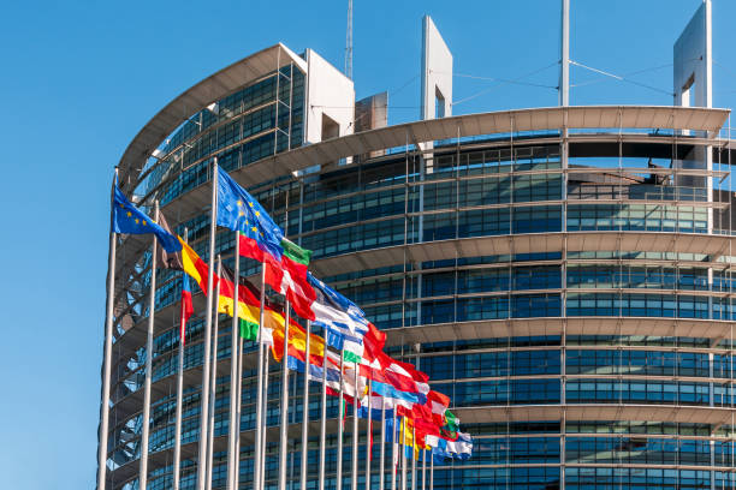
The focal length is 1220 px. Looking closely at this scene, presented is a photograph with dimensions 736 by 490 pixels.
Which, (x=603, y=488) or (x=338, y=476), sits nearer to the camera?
(x=338, y=476)

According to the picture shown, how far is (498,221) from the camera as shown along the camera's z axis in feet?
256

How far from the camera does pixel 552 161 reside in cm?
7825

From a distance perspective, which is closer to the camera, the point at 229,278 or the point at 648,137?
the point at 229,278

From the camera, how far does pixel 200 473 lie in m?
35.0

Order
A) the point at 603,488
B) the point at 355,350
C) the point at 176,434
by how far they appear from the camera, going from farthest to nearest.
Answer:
the point at 603,488 > the point at 355,350 > the point at 176,434

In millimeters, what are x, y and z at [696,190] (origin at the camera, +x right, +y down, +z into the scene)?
(20988, -3492, 78062)

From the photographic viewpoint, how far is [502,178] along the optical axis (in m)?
78.4

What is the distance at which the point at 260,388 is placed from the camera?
39.8 meters

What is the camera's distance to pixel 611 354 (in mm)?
75438

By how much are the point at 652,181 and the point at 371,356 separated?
119 feet

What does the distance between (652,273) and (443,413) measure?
67.7 ft

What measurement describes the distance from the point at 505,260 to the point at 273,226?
128 feet

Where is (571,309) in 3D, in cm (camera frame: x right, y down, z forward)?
(1272, 401, 7631)

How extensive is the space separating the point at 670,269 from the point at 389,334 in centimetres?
1804

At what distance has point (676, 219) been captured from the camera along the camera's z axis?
76750mm

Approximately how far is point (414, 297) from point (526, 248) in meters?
8.12

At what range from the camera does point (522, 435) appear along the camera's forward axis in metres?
75.3

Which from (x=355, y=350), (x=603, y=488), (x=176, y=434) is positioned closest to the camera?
(x=176, y=434)

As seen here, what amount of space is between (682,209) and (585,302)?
8.64m

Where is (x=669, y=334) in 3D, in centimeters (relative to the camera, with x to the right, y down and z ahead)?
(1844, 548, 7488)

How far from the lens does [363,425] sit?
78375 mm

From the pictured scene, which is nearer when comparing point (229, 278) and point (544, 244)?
point (229, 278)
